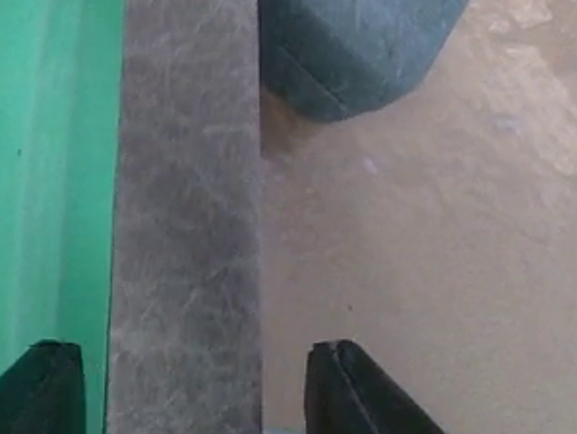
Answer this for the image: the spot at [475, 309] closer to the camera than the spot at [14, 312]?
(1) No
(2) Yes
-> 1
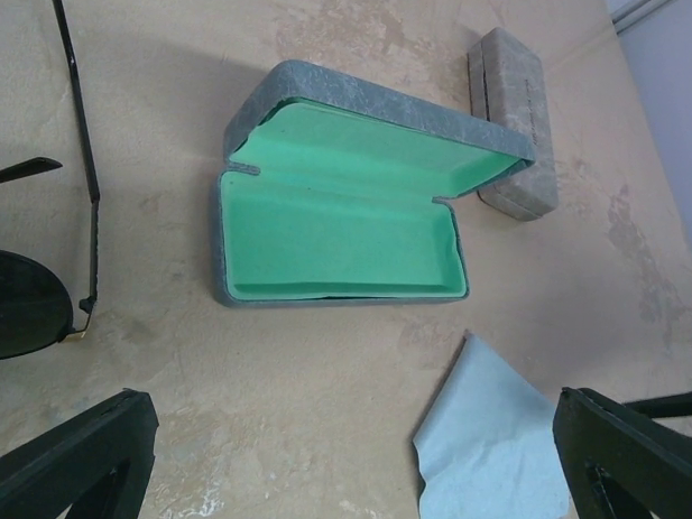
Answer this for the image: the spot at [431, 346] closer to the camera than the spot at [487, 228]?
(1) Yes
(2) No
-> 1
